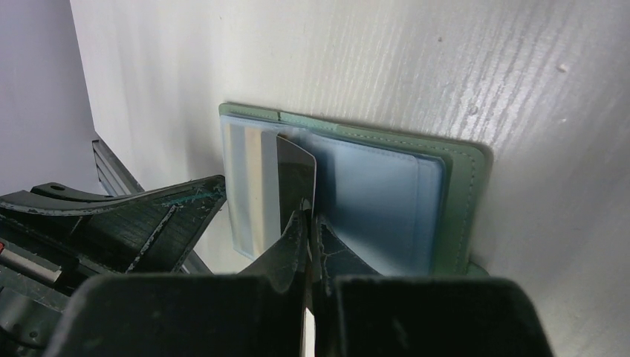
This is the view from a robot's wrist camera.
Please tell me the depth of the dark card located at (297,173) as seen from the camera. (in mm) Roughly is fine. approx. 157 mm
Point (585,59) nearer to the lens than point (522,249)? yes
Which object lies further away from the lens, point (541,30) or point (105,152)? point (105,152)
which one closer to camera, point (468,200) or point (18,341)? point (468,200)
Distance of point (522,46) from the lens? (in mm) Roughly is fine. approx. 87 mm
